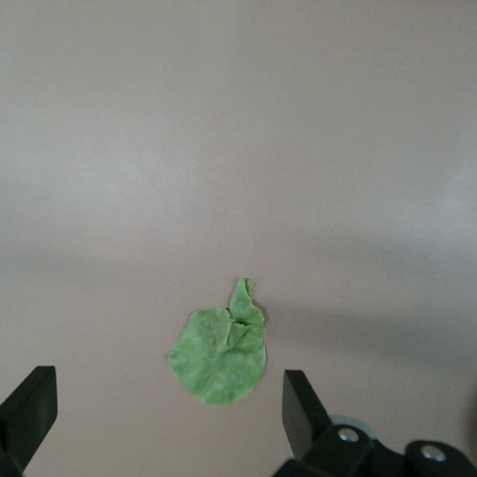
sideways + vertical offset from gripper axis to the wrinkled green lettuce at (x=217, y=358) Move the gripper 3.5 cm to the right and 9.0 cm down.
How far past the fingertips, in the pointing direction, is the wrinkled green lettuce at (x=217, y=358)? The wrinkled green lettuce at (x=217, y=358): 26.0 cm.
